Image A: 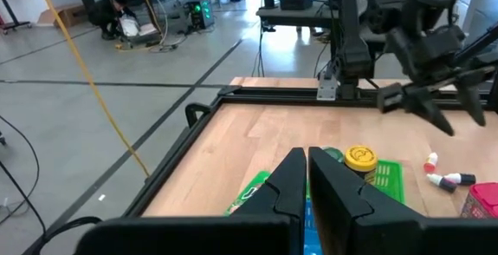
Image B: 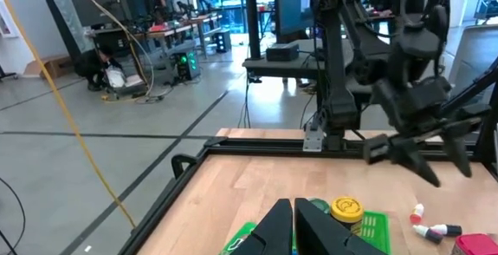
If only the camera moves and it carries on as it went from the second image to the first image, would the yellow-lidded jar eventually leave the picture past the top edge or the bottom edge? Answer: the top edge
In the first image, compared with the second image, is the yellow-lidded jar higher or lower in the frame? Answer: higher
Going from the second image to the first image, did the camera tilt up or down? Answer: down
